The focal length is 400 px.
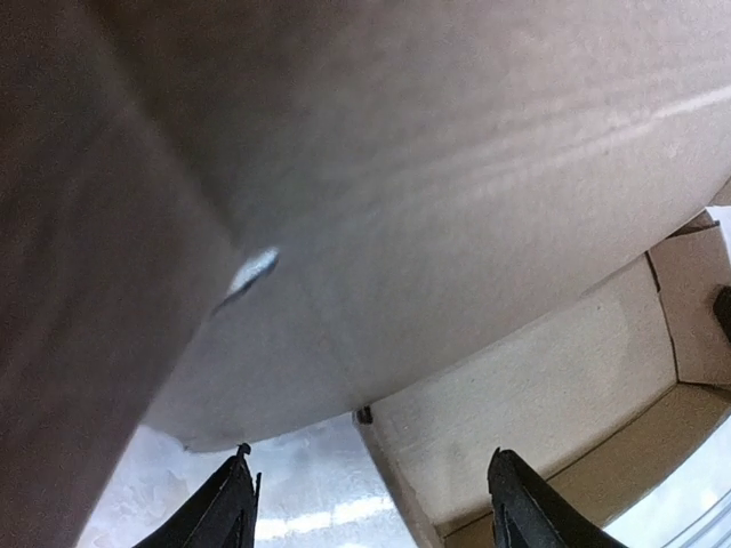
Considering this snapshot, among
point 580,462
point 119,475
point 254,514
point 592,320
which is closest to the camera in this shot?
point 254,514

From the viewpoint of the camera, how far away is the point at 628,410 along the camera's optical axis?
7.53 inches

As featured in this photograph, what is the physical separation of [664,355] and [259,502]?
0.798 ft

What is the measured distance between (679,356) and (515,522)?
7.74 inches

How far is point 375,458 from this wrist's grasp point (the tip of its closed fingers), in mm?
89

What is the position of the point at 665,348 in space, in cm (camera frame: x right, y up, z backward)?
(18.5, -4.6, -20.0)

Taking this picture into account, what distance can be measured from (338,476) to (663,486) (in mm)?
213

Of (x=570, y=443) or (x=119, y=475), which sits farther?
(x=570, y=443)

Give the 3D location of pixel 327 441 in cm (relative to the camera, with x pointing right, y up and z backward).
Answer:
(-1.8, -7.7, -17.6)

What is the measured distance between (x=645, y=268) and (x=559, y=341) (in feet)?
0.275

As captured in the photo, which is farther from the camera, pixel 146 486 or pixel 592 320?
pixel 592 320

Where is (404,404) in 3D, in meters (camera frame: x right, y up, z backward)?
(0.018, -0.061, -0.183)

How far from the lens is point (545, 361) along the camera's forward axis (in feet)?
0.637

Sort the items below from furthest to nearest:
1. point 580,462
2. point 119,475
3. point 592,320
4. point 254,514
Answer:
point 592,320 → point 580,462 → point 119,475 → point 254,514

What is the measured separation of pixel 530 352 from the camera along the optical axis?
0.637ft

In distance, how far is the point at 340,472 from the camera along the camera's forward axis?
17.3cm

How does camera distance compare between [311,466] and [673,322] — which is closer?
[311,466]

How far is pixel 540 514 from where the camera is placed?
0.063 meters

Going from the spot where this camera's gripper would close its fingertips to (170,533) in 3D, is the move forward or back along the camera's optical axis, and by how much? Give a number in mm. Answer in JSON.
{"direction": "back", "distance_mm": 37}

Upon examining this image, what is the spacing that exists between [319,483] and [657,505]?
0.219m

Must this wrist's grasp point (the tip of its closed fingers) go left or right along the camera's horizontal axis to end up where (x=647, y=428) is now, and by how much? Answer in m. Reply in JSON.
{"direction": "right", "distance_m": 0.154}

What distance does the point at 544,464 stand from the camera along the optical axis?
7.18 inches

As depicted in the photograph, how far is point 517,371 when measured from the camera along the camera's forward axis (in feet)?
0.628

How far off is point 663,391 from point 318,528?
213 millimetres

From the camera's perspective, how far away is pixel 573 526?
57 mm

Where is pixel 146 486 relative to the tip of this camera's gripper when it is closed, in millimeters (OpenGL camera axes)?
(-109, -54, -65)

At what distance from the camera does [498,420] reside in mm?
185
